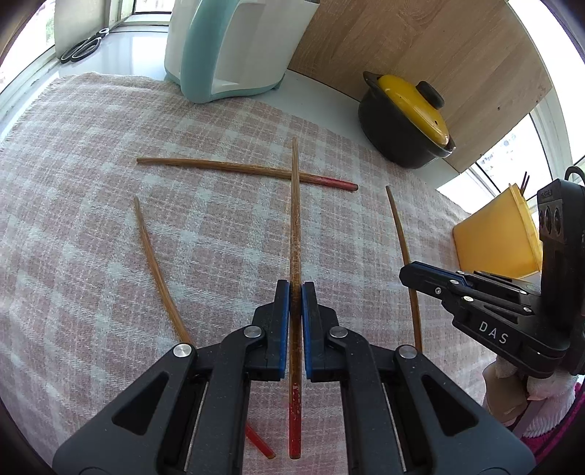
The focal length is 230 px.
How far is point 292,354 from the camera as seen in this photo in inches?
4.24

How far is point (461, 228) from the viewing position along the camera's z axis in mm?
292

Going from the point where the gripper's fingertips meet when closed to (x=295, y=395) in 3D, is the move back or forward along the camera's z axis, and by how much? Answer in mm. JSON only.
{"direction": "back", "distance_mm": 31}

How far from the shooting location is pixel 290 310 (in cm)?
11.4

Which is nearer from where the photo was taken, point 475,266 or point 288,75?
point 475,266

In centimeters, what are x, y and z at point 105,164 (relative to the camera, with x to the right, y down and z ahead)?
(-16.4, -5.8, 13.9)

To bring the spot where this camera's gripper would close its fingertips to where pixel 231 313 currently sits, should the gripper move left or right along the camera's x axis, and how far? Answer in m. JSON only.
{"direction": "left", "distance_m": 0.042}

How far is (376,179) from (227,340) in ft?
0.828

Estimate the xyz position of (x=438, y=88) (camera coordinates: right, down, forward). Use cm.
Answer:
(27.6, -27.0, 29.6)

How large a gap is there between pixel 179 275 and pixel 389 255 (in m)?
0.199

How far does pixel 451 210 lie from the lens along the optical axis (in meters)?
0.336

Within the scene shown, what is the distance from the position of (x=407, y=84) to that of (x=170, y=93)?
0.316 meters

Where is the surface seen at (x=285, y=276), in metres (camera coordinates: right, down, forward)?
(-0.006, 0.034, 0.169)

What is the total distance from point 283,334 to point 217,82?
0.772ft

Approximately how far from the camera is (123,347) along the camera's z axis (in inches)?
4.00

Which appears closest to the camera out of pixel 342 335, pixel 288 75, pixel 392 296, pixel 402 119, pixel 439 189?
pixel 342 335

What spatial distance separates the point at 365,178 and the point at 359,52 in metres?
0.235

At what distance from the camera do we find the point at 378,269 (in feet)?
0.684

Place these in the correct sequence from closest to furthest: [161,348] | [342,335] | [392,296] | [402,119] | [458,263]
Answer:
[342,335]
[161,348]
[392,296]
[402,119]
[458,263]

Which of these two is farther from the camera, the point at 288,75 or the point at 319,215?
the point at 288,75

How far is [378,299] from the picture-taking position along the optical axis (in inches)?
7.69

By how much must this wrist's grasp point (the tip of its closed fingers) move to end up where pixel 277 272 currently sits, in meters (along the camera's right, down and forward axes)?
(-0.012, -0.004, 0.038)

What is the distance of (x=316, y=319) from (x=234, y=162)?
15.7cm

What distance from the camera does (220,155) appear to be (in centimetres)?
18.9

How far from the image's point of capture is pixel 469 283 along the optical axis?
0.136m

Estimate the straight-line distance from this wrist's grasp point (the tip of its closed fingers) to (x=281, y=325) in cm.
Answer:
4.8

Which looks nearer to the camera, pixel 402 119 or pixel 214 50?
pixel 214 50
